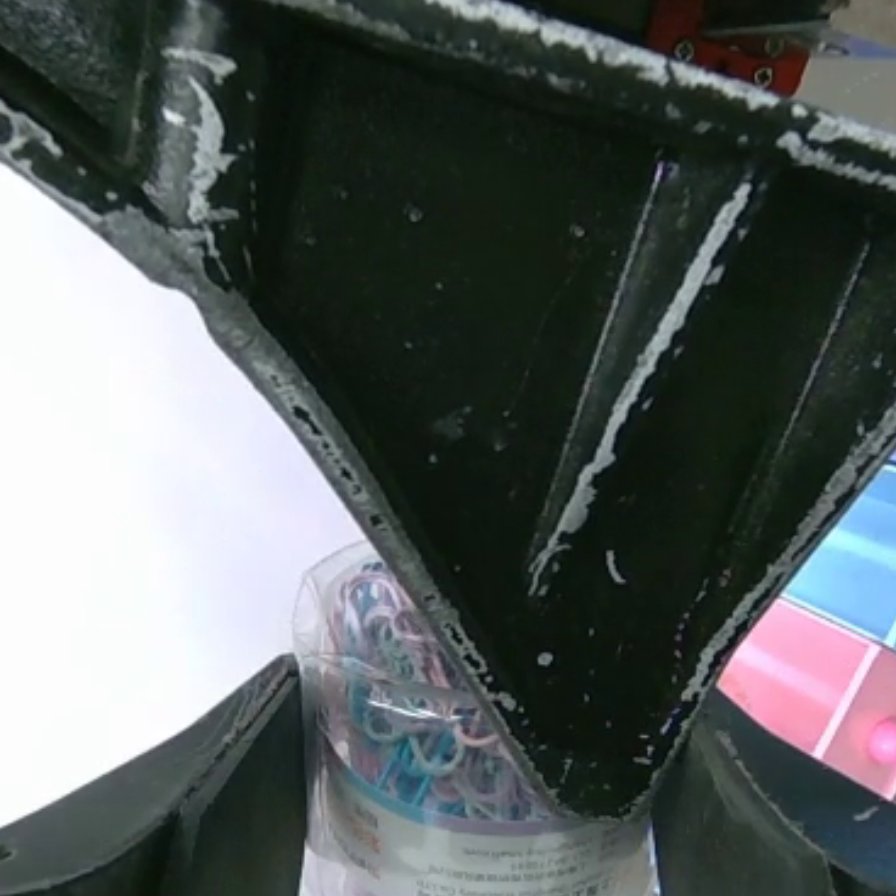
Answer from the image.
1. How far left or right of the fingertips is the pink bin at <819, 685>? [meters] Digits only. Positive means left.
-0.176
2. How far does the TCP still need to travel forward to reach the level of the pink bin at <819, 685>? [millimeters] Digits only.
183
